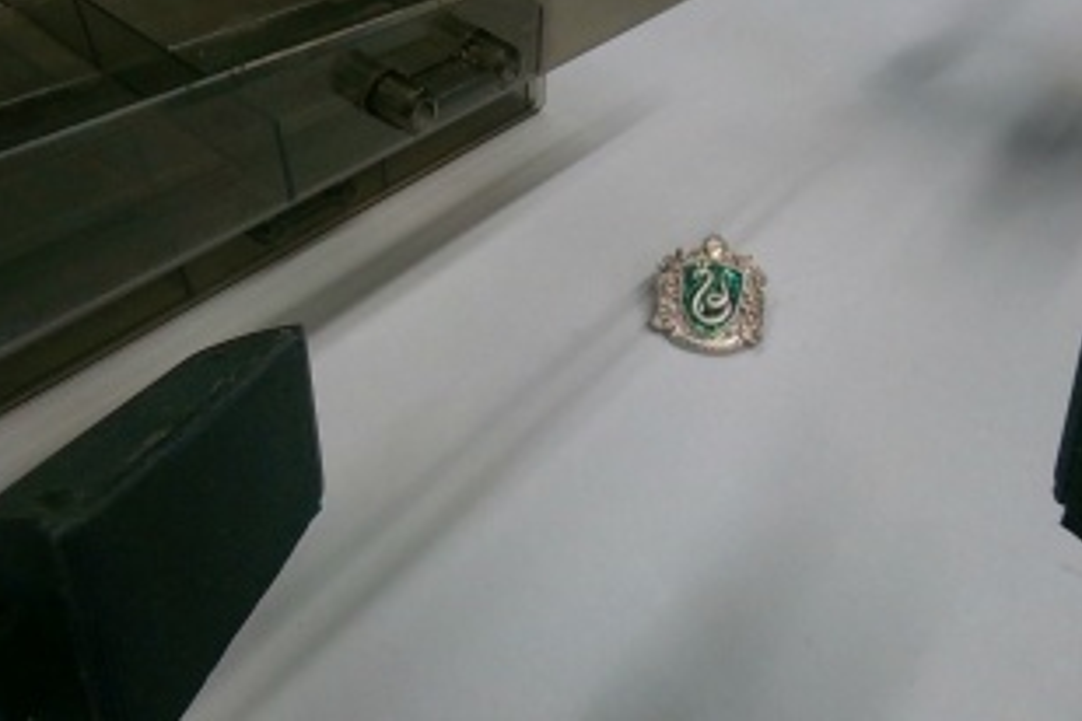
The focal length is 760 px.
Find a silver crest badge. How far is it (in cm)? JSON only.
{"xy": [709, 278], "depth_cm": 23.2}
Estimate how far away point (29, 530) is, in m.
0.05
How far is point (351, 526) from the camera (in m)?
0.18
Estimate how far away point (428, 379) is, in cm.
20.9
